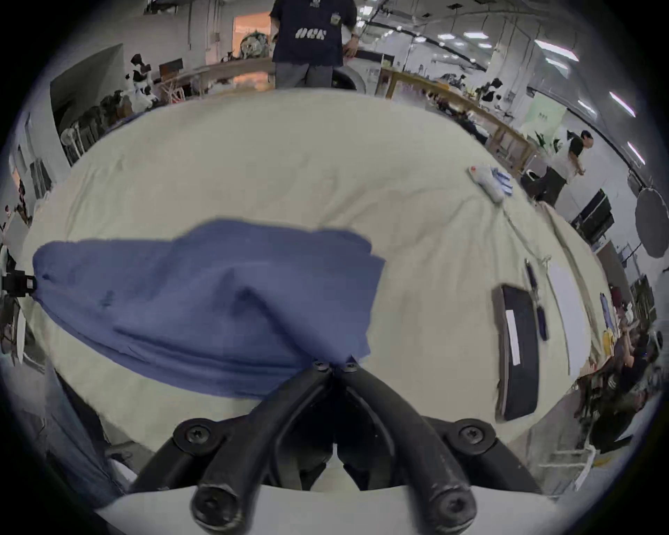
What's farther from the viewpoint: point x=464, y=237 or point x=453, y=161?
point x=453, y=161
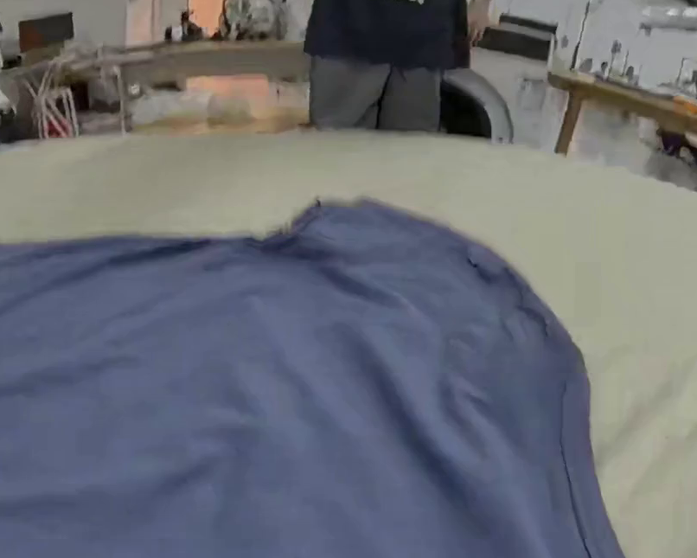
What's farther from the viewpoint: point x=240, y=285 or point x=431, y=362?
point x=240, y=285
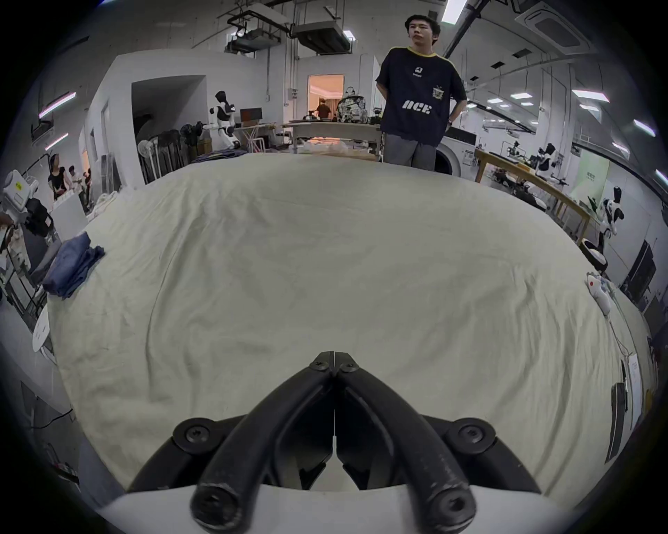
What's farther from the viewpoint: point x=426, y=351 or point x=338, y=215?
point x=338, y=215
